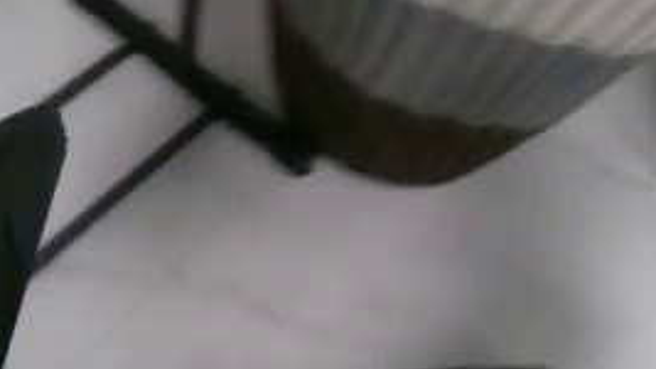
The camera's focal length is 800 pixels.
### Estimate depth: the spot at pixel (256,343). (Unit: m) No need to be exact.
approximately 0.86 m

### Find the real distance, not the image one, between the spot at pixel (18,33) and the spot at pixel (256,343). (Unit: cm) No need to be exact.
approximately 49 cm

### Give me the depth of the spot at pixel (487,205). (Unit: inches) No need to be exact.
approximately 39 in

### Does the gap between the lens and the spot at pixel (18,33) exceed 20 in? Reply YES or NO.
YES

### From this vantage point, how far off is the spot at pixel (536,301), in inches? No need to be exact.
approximately 37 in

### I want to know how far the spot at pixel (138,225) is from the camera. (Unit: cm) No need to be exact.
approximately 90 cm

